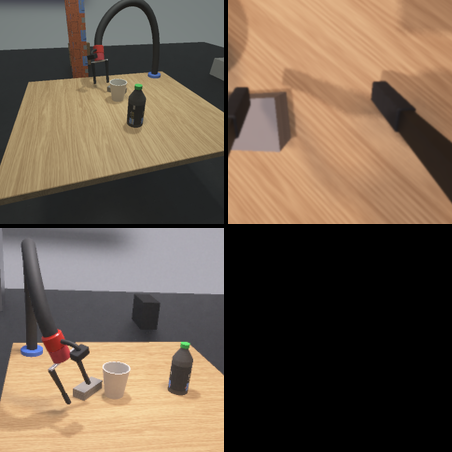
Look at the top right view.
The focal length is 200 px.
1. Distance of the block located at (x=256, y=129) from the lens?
17.1 centimetres
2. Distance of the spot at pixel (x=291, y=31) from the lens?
17.4 centimetres
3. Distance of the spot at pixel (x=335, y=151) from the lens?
20.3 centimetres
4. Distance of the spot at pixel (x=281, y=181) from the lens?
21.7 centimetres
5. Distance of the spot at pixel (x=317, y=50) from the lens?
17.7 centimetres
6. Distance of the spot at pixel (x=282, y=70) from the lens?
18.5 centimetres
